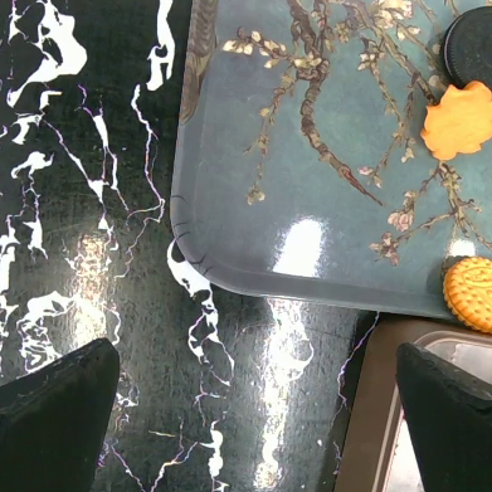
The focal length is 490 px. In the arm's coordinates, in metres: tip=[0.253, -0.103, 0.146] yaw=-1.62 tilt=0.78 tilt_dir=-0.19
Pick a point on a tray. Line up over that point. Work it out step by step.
Tray: at (312, 195)
Spot straight below the gripper: (228, 300)
Offset right in the image ~ 0.047 m
Offset up in the image ~ 0.060 m
Image right, in the arm's axes = (cos(yaw), sin(yaw)) = (cos(-1.62), sin(-1.62)) = (-0.049, -0.999)
Image up, in the arm's axes = (-sin(yaw), cos(yaw)) = (0.999, -0.049)
Move = offset right * image right + offset up * image up = 0.047 * (-0.049, -0.999) + 0.060 * (0.999, -0.049) = (0.058, -0.050) m
New position = tip + move = (0.253, -0.103) + (0.058, -0.050) = (0.311, -0.153) m
Length of the move = sqrt(0.058**2 + (-0.050)**2) = 0.077 m
Lined up to begin with (within 0.02 m)? 0.077 >= 0.02, so no
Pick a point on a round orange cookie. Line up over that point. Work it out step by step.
Round orange cookie: at (483, 293)
Spot straight below the gripper: (228, 300)
Offset right in the image ~ 0.141 m
Offset up in the image ~ 0.008 m
Image right, in the arm's axes = (cos(yaw), sin(yaw)) = (cos(-1.62), sin(-1.62)) = (-0.049, -0.999)
Image up, in the arm's axes = (-sin(yaw), cos(yaw)) = (0.999, -0.049)
Move = offset right * image right + offset up * image up = 0.141 * (-0.049, -0.999) + 0.008 * (0.999, -0.049) = (0.001, -0.141) m
New position = tip + move = (0.253, -0.103) + (0.001, -0.141) = (0.254, -0.244) m
Length of the move = sqrt(0.001**2 + (-0.141)**2) = 0.141 m
Lined up to begin with (within 0.02 m)? 0.141 >= 0.02, so no
